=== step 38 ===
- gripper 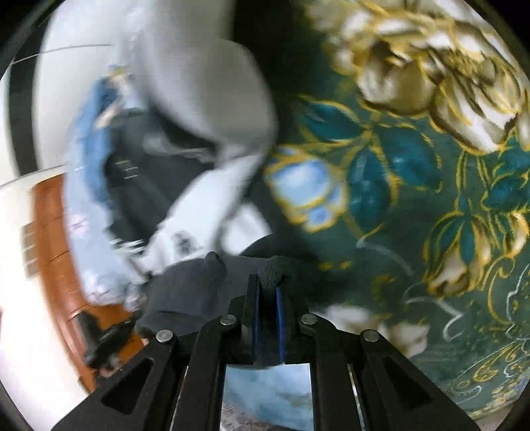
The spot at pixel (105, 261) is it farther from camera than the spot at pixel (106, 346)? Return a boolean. true
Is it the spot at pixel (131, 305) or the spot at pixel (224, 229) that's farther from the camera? the spot at pixel (131, 305)
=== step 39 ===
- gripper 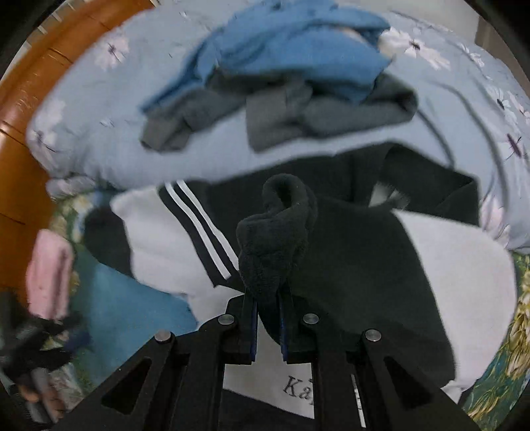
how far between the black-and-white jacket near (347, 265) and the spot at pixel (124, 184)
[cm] around 34.6 centimetres
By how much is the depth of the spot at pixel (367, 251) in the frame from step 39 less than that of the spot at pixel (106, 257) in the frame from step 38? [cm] 51.0 centimetres
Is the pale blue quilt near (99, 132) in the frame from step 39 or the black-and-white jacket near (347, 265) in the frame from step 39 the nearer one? the black-and-white jacket
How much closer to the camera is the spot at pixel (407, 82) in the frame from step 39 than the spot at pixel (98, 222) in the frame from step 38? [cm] 48.3 centimetres
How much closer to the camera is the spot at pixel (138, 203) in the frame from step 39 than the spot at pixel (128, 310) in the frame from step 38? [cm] 50.0 centimetres
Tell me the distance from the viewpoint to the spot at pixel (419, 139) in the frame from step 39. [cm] around 16.0 centimetres
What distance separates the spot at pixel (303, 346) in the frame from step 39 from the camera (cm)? around 6.4 centimetres
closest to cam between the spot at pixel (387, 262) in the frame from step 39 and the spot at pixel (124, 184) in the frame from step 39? the spot at pixel (387, 262) in the frame from step 39
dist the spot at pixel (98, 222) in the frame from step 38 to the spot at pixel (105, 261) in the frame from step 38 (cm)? around 17.1 centimetres
